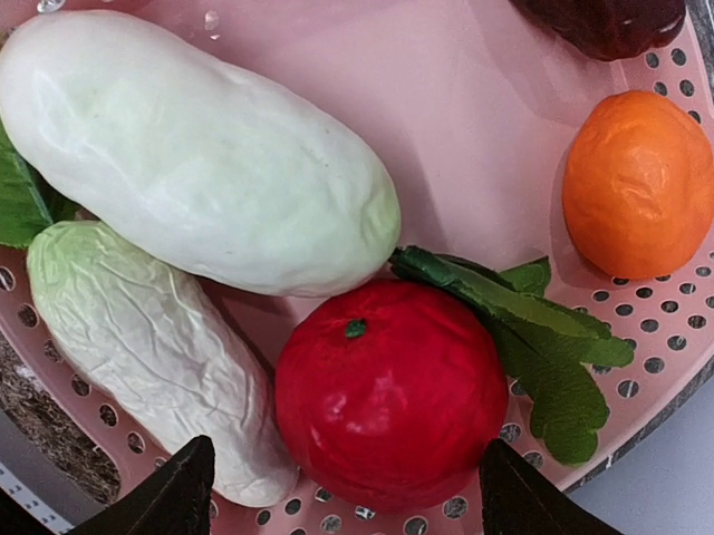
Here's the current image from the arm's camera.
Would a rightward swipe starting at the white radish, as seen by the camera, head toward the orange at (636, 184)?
yes
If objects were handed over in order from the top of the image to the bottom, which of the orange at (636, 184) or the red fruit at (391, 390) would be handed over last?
the red fruit
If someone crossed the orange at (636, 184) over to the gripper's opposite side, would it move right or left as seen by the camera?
left
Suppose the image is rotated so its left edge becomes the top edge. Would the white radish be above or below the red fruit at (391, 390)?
above
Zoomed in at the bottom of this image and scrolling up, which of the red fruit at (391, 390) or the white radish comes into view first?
the red fruit
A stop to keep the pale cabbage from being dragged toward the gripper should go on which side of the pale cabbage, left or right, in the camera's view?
right
